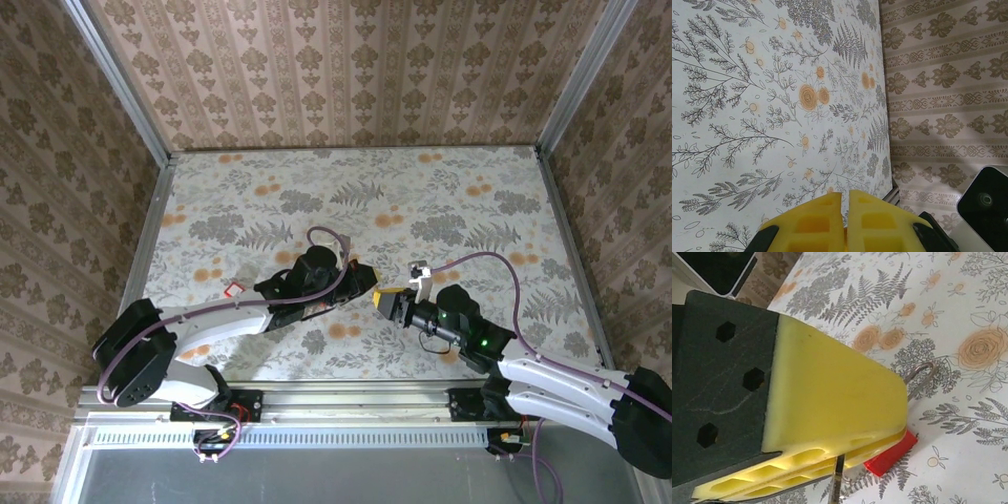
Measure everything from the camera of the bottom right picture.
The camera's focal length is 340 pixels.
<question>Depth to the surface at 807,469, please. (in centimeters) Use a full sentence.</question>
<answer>Judging by eye, the surface at 807,469 is 9.6 cm from the camera.</answer>
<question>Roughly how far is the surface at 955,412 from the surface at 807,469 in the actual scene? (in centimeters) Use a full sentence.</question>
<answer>From the surface at 955,412 to the surface at 807,469 it is 20.2 cm.</answer>
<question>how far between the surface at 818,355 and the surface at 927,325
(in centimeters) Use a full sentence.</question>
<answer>Going straight from the surface at 818,355 to the surface at 927,325 covers 28.6 cm.</answer>
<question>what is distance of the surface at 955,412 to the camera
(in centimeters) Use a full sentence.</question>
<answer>The photo places the surface at 955,412 at a depth of 27.1 cm.</answer>
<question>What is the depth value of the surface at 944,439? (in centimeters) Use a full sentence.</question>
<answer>The distance between the lens and the surface at 944,439 is 26.3 cm.</answer>
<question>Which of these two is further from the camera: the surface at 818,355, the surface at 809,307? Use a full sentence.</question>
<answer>Given the surface at 818,355 and the surface at 809,307, the farther one from the lens is the surface at 809,307.</answer>
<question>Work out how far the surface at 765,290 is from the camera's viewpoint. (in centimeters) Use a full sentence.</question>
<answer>In camera coordinates, the surface at 765,290 has a depth of 78.8 cm.</answer>
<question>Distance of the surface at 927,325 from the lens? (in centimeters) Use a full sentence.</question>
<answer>Looking through the camera, the surface at 927,325 is about 35.0 cm away.</answer>
